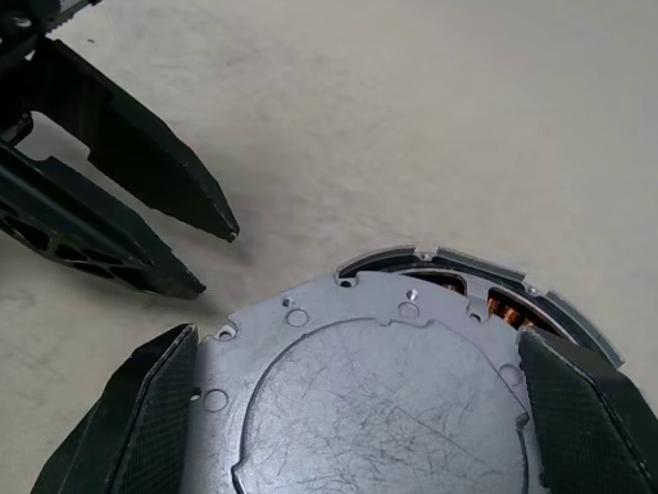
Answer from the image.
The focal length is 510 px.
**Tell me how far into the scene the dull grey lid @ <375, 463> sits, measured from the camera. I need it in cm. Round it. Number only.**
9

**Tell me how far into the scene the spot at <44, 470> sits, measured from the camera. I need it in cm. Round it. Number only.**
6

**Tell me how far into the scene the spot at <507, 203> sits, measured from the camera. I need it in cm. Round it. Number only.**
21

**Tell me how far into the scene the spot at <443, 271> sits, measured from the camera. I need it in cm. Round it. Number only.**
13

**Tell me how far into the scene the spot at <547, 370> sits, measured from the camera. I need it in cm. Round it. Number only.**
9

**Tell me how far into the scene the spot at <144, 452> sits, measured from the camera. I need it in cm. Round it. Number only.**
7

